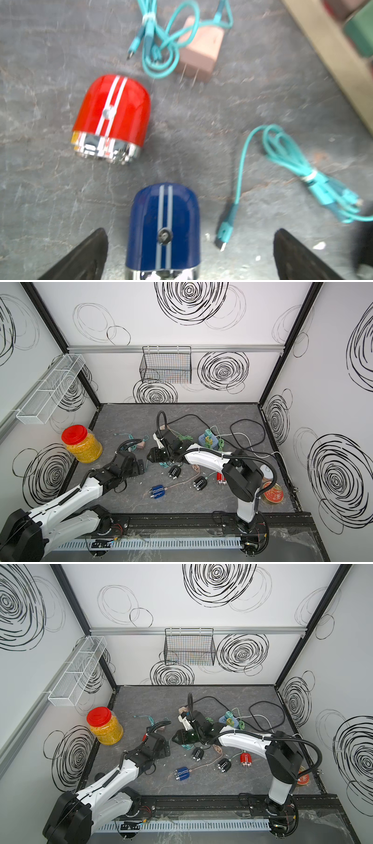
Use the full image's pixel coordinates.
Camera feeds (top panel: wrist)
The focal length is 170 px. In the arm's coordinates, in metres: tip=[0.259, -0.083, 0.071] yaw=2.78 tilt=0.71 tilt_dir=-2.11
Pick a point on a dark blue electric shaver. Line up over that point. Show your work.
Dark blue electric shaver: pixel (163, 233)
Spot straight below the gripper: (184, 218)
Error right in the image: about -0.015 m
Error up in the image: about -0.009 m
Image right, in the arm's axes = (cos(yaw), sin(yaw)) = (cos(2.78), sin(2.78)) = (-0.935, 0.354)
Image up, in the arm's axes = (-sin(yaw), cos(yaw)) = (-0.354, -0.935)
Move = error right * image right + error up * image up = -0.015 * (-0.935, 0.354) + (-0.009) * (-0.354, -0.935) = (0.017, 0.003) m
Goal = tip + move = (0.259, -0.083) + (0.017, 0.003) = (0.276, -0.080) m
Length of the move = sqrt(0.017^2 + 0.003^2) = 0.017 m
Already lined up (within 0.02 m)? 0.017 < 0.02, so yes
